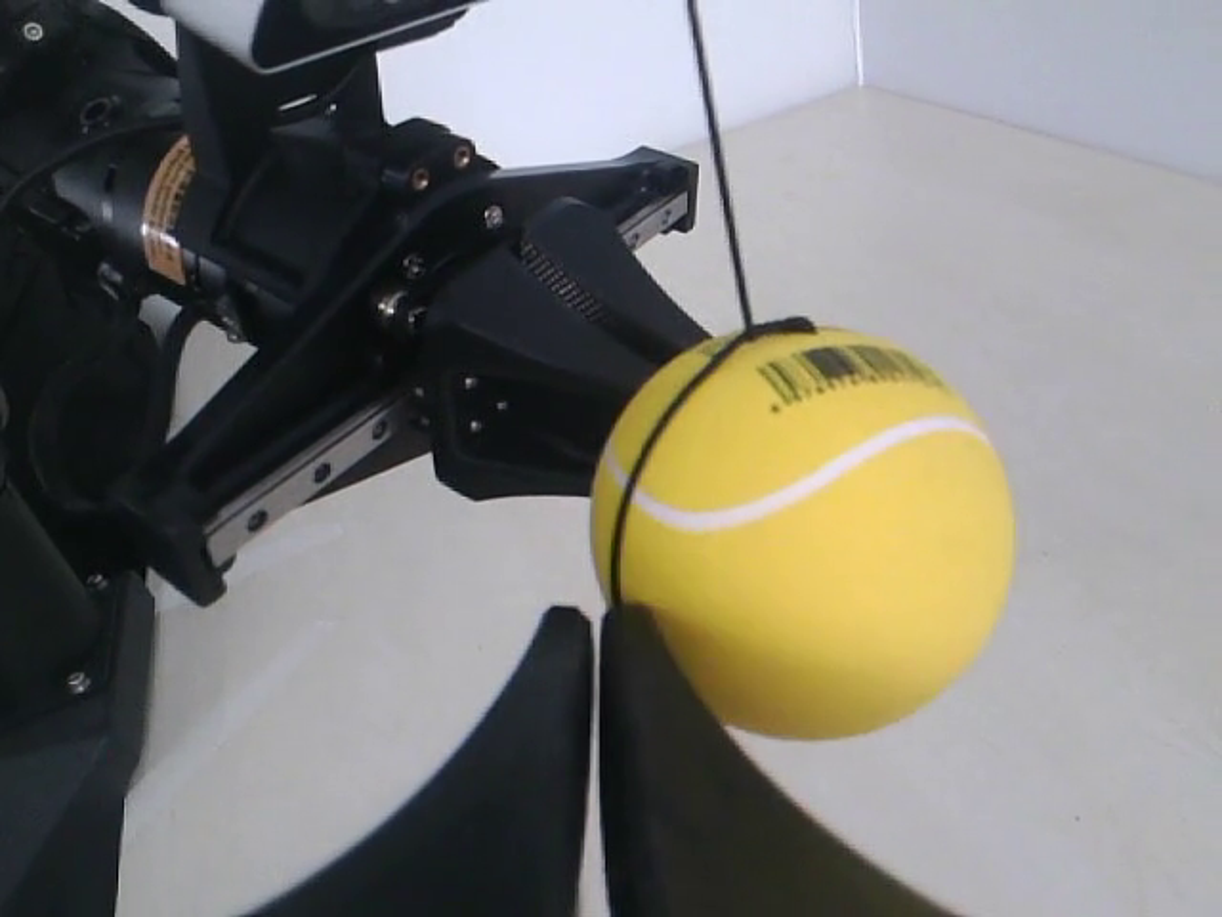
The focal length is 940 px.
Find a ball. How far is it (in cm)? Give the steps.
Location: (816, 549)
Edges: (686, 403), (959, 675)
Apparent span = sqrt((959 - 686)^2 + (675 - 403)^2) = 385 px
Physical span: about 4.6 cm
Distance = focal length * physical span / apparent span = 940 * 4.6 / 385 = 11.2 cm
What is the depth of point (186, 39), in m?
0.175
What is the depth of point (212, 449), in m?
0.156
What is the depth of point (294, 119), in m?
0.194
